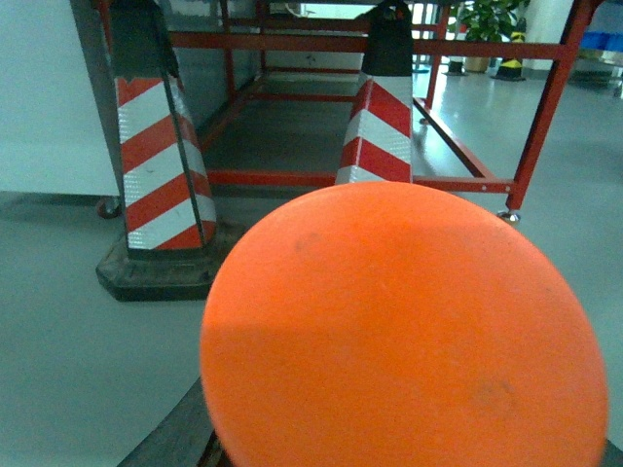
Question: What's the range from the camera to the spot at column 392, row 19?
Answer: 83.8 centimeters.

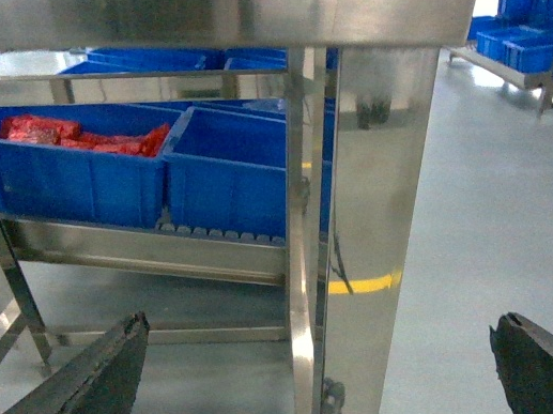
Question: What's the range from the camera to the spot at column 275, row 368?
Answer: 96.6 centimeters.

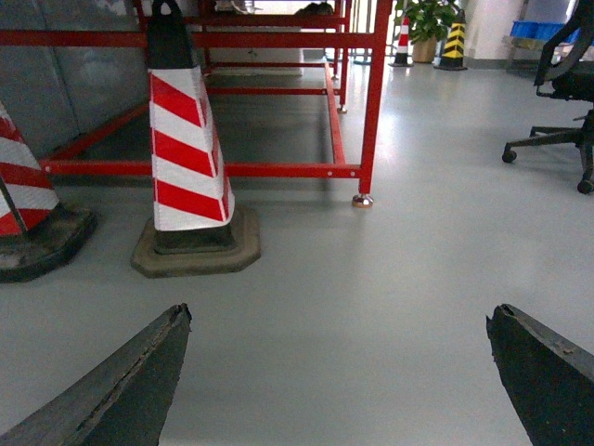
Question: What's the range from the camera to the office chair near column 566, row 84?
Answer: 148.1 centimeters.

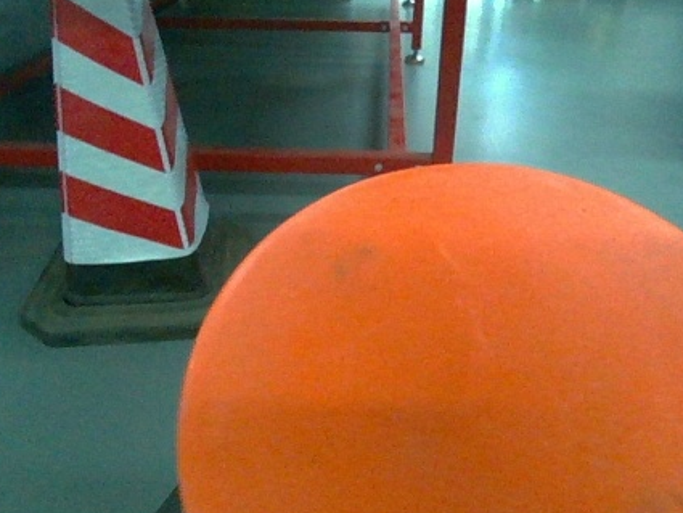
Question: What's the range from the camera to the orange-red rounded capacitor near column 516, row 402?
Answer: 6.5 centimeters.

